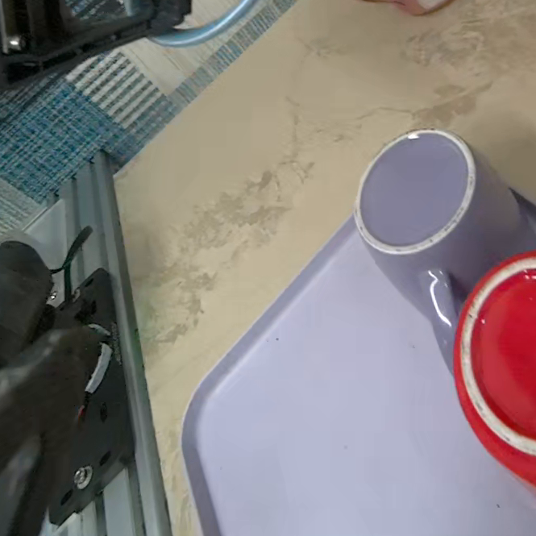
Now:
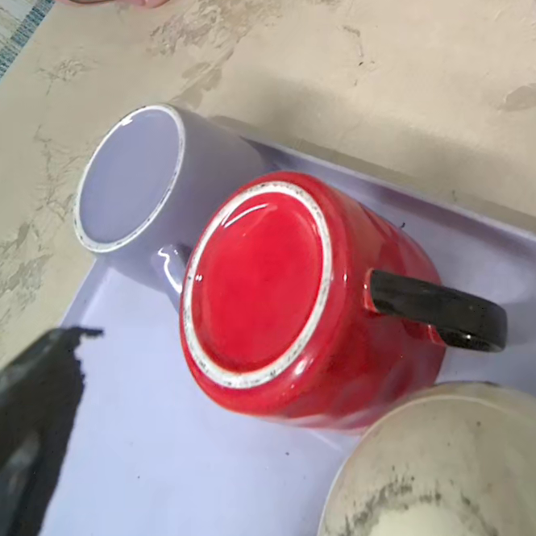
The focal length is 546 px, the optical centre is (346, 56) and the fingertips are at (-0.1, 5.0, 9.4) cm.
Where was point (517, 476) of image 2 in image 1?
out of view
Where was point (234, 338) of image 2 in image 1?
[509, 395]
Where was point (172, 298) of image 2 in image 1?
[431, 319]
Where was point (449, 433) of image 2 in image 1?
out of view
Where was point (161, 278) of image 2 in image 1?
[424, 295]
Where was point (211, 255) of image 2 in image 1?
[496, 305]
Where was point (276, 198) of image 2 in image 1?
out of view
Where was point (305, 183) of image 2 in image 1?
out of view
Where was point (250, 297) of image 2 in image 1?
[531, 362]
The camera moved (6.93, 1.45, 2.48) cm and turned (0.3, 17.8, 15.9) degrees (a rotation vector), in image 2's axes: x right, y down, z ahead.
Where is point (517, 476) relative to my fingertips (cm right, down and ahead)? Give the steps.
In image 1: out of view, so can't triangulate
Estimated depth ≈ 13.9 cm
Right of the camera ≈ 4.4 cm
Down from the camera ≈ 10.1 cm
From the fingertips = (right, down, depth) - fingertips = (4.4, 10.1, 13.9) - (-0.1, 5.0, 9.4) = (4.5, 5.1, 4.5) cm
Would closing now pinch that exact spot? no
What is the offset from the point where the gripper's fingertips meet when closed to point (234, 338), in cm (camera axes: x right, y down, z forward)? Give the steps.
In image 1: (509, 395)
Lens distortion: small
Corrected for the turn = (509, 395) rotated by (-0.3, -17.8, -15.9) degrees = (418, 345)
Shift in x = 418 - 234 = 184 px
Pixels from centre = 418 - 346 = 72 px
Depth = (focal length · move right - pixels from centre · move ahead) / shift = (546 · 6.93 - 72 · 2.48) / 184 = (3783.78 - 178.56) / 184 = 3605.22 / 184 = 19.6 cm
Right of the camera ≈ -4.0 cm
Down from the camera ≈ 9.5 cm
From the fingertips = (right, down, depth) - fingertips = (-4.0, 9.5, 19.6) - (-0.1, 5.0, 9.4) = (-3.9, 4.5, 10.2) cm
Would closing now pinch that exact spot? no
